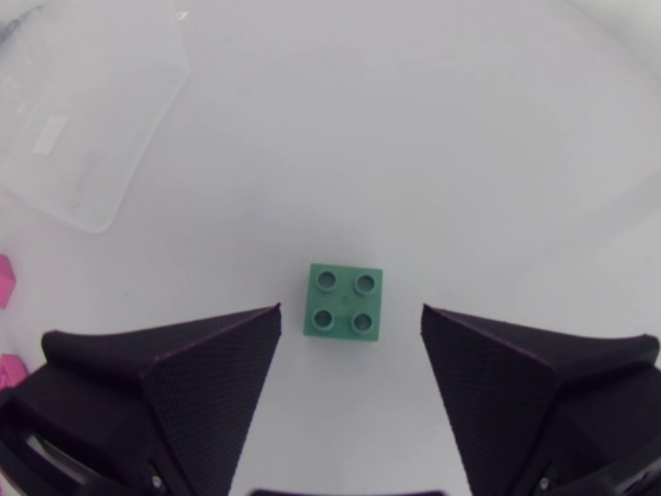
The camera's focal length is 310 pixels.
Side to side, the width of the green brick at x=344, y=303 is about 3.2 centimetres.
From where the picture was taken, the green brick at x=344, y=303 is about 12.9 centimetres away.
